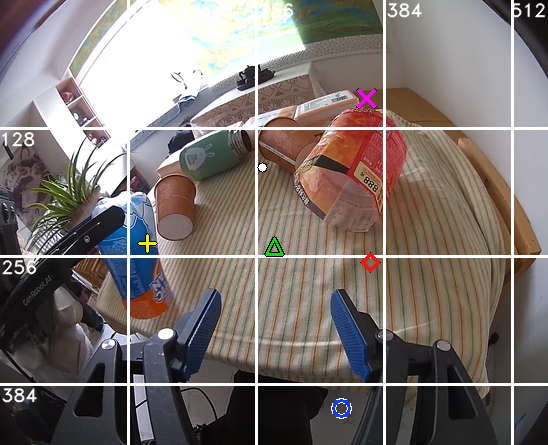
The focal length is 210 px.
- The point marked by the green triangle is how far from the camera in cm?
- 21.7 cm
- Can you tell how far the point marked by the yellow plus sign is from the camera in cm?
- 16.5 cm
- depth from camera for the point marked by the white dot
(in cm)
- 32.7 cm
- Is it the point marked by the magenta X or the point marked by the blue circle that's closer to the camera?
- the point marked by the blue circle
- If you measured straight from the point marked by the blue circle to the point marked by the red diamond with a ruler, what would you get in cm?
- 74.0 cm
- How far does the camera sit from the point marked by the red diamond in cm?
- 16.0 cm
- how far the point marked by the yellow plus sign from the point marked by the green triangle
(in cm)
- 12.4 cm
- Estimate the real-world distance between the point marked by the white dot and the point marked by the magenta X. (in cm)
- 134.2 cm
